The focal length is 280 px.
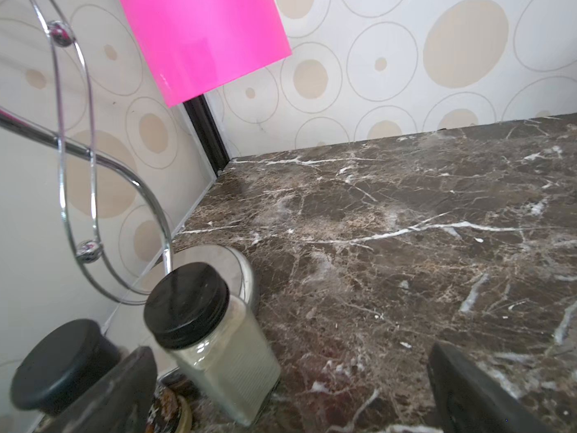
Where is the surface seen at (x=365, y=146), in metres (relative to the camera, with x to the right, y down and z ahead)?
(0.120, -0.103, 0.427)

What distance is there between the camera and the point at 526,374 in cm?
17.1

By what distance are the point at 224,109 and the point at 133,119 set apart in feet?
0.55

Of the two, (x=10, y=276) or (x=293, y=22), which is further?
(x=293, y=22)

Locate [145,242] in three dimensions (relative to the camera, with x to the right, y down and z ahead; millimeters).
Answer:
(-209, 35, 408)

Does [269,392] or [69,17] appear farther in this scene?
[69,17]

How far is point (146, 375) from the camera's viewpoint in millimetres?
92

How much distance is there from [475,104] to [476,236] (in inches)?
10.28

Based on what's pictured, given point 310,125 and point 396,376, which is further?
point 310,125

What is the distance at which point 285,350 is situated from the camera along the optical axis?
22.3cm

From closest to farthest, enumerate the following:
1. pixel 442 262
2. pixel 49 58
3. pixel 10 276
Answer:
pixel 442 262 < pixel 10 276 < pixel 49 58

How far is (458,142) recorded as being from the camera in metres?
0.37

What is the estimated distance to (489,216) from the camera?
265 millimetres

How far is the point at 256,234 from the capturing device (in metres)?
0.34

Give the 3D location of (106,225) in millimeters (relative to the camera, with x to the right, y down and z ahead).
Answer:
(-232, 10, 356)

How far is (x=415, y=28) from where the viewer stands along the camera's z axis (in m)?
0.37

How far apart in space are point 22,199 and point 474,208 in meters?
0.45

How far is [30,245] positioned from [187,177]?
0.25 metres

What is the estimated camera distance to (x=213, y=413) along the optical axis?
0.660 ft

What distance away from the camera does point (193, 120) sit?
0.50 meters

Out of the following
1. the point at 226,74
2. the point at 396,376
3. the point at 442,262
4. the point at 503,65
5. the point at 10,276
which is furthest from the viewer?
the point at 503,65

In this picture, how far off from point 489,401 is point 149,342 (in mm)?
242

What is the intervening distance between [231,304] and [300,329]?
9.5cm
